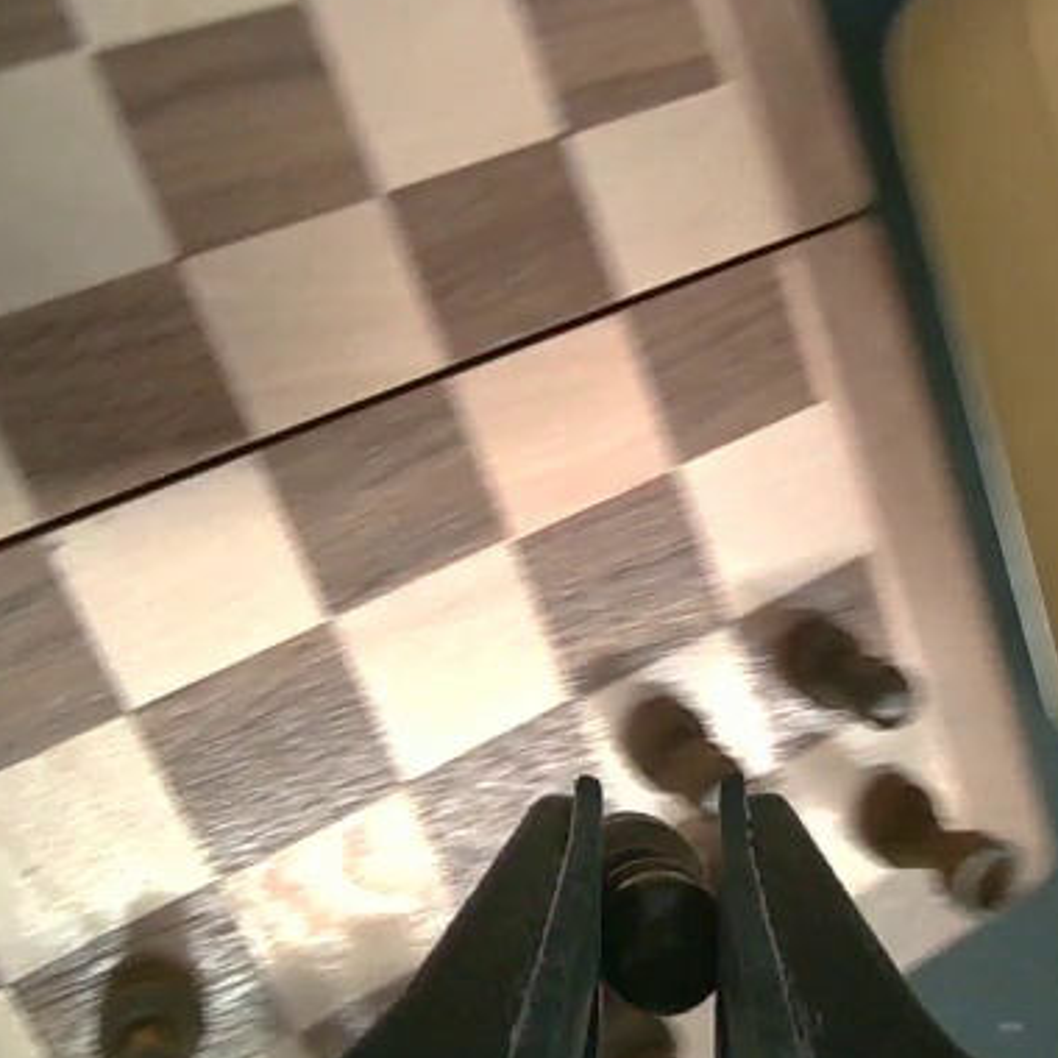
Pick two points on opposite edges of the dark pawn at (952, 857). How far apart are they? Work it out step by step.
Physical span ≈ 3.3 cm
Opposite edges: (861, 796), (1009, 896)
Span in pixels = sqrt((1009 - 861)^2 + (896 - 796)^2) = 179 px
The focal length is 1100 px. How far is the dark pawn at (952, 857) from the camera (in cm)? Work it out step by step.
Depth = focal length * physical span / span in pixels = 1100 * 3.3 / 179 = 20.3 cm
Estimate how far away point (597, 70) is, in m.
0.17
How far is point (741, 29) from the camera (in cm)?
18.2
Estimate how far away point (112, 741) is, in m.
0.16
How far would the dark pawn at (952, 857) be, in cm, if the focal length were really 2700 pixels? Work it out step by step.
Depth = focal length * physical span / span in pixels = 2700 * 3.3 / 179 = 49.8 cm
